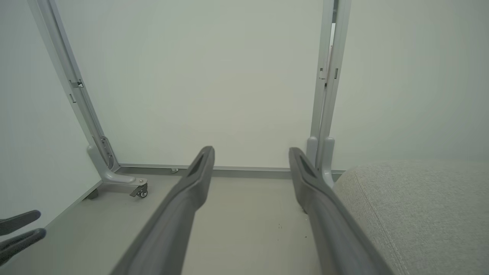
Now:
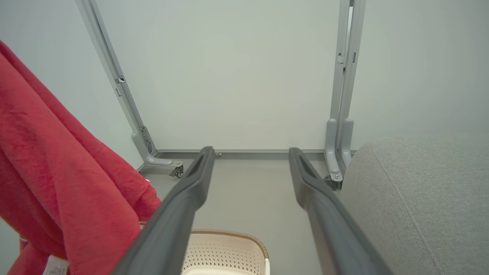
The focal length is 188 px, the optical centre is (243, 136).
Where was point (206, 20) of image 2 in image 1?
[178, 23]
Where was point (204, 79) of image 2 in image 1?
[175, 87]
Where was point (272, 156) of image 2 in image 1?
[250, 173]
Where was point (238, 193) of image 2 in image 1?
[208, 218]
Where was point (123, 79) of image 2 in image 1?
[81, 83]
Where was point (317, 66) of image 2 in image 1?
[297, 81]
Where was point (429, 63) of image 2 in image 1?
[411, 84]
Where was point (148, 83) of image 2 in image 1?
[111, 89]
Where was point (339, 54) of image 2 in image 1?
[320, 69]
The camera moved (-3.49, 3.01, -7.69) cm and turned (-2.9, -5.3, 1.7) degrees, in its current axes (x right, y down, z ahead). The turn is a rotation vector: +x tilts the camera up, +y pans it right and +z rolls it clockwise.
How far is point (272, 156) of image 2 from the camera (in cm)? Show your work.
Same point in image 1: (250, 173)
Lens distortion: small
Corrected for the turn = (250, 173) rotated by (2.9, 5.3, -1.7) degrees = (268, 163)
Shift in y = 163 - 156 = 7 px, too small to triangulate
Depth ≈ 101.1 cm
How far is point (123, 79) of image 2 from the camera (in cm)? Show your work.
Same point in image 1: (81, 83)
Lens distortion: too large to triangulate
Depth ≈ 88.8 cm
